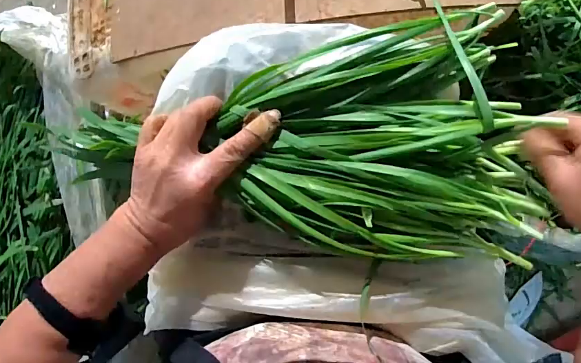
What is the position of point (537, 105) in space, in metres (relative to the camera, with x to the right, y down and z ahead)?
(0.325, -0.102, 0.488)

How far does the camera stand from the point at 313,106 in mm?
333

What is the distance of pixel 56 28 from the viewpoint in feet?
1.742

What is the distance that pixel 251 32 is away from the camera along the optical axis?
1.175 ft

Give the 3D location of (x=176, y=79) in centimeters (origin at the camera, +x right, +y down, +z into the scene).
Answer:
(-10.7, -9.0, 36.8)

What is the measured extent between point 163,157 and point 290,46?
146 mm

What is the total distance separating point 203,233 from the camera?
0.375m

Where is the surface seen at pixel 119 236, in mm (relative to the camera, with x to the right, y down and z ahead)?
(-142, 45, 325)

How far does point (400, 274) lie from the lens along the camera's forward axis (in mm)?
336

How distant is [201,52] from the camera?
1.202 ft

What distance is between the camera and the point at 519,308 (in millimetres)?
714

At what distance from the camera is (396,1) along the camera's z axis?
38.6cm

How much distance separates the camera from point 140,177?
1.084 feet
